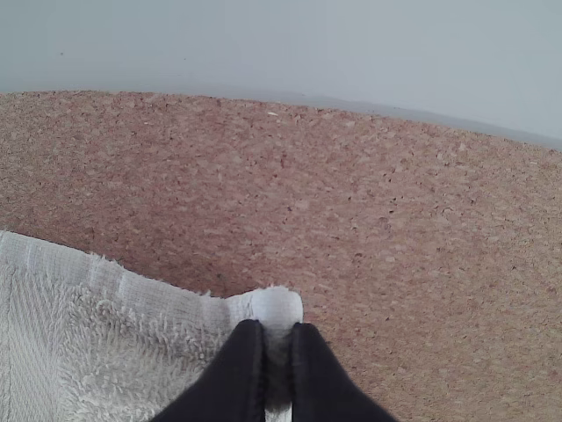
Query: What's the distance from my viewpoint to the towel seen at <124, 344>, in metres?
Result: 0.11
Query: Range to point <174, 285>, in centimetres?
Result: 11
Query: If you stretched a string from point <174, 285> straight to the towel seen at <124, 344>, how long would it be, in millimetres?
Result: 20
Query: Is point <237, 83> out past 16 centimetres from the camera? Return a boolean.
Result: False
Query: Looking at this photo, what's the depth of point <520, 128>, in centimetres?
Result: 11
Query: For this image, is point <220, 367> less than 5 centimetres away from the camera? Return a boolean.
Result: False
